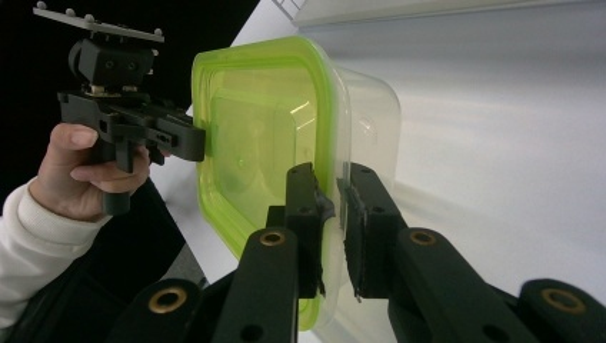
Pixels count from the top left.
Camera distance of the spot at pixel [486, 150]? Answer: 6.6 inches
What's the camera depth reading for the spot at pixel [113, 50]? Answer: 9.3 inches
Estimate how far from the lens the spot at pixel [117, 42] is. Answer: 9.7 inches
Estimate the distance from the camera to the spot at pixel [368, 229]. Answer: 2.9 inches
